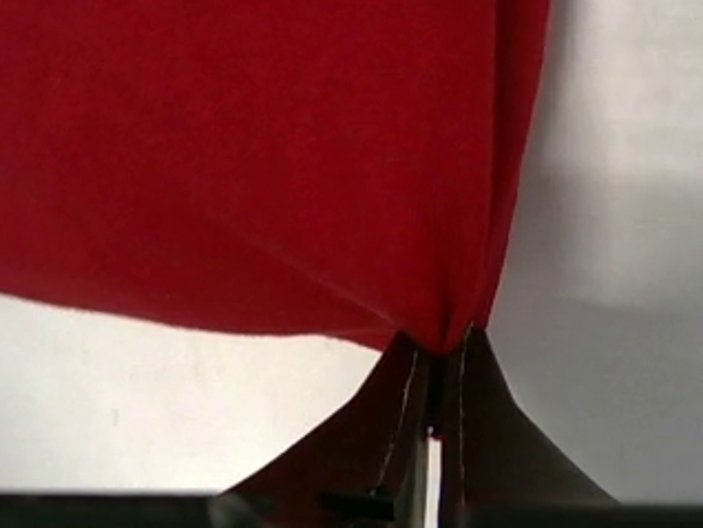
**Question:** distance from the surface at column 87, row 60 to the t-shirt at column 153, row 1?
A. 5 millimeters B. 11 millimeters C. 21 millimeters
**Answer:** C.

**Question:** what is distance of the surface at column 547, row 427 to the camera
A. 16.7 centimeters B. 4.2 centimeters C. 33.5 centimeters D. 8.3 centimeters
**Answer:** A.

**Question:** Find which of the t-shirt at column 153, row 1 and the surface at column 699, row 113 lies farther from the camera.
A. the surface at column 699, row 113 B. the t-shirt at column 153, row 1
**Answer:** B.

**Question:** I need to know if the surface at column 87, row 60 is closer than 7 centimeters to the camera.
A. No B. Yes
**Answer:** A.

